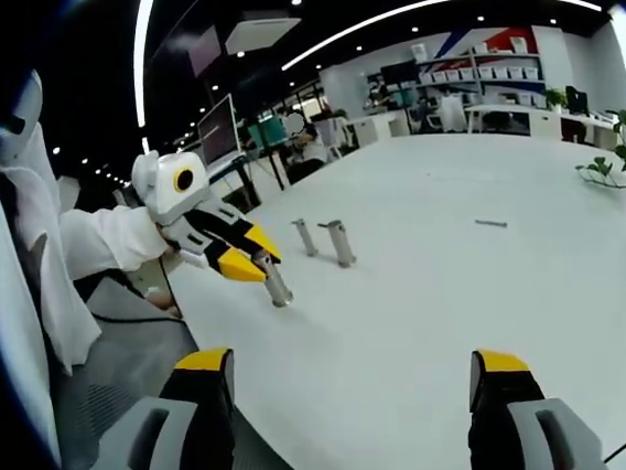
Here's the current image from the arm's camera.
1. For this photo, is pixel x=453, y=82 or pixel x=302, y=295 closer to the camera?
pixel x=302, y=295
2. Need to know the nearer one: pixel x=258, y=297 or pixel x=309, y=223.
pixel x=258, y=297
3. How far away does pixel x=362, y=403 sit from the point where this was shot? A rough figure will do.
15 centimetres
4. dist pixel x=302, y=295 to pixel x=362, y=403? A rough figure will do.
17 centimetres
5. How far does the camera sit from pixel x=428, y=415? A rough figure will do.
12 centimetres
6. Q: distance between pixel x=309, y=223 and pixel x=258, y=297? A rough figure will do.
21 centimetres
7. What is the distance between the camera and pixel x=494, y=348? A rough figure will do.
14 centimetres
